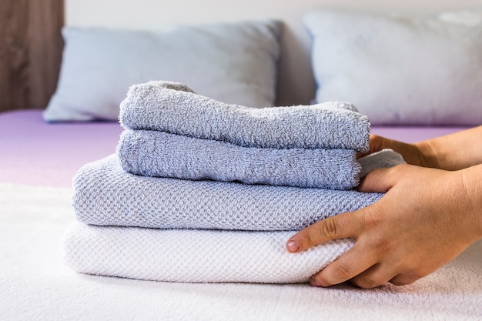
Q: Tell me which of the white folded towel @ x=193, y=254 and the white pillow @ x=168, y=60 is more distant from the lens. Answer in a sentence.
A: I'd go with the white pillow.
Q: What is the longest dimension of the gray folded towel @ x=202, y=202? Answer in a sentence.
A: I'd guess 35.3cm.
Q: what depth is the gray folded towel @ x=202, y=202 at
Answer in a sentence.
A: The camera is 99.8cm from the gray folded towel @ x=202, y=202.
